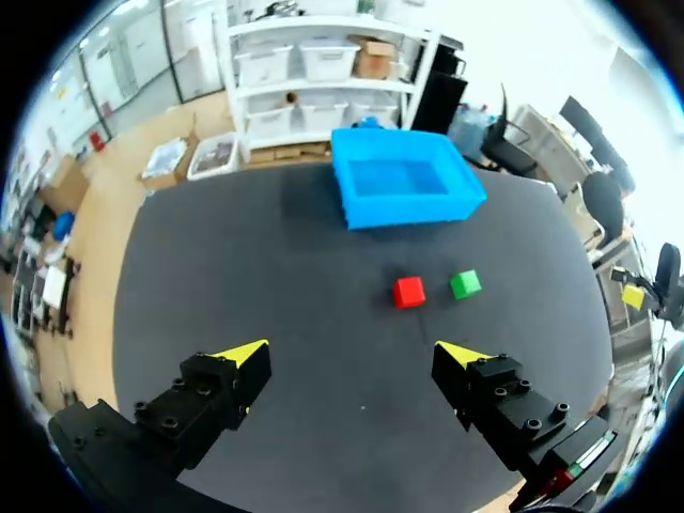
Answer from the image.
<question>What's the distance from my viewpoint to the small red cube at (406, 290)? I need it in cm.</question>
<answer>26.9 cm.</answer>
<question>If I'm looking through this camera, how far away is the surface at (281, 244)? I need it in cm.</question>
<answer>30.5 cm.</answer>
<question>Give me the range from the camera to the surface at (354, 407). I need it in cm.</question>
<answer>22.7 cm.</answer>
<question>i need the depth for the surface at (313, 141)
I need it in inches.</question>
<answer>56.0 in.</answer>
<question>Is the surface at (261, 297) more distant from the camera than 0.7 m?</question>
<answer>No.</answer>
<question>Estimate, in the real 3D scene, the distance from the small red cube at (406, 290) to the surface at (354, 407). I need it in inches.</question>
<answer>6.2 in.</answer>
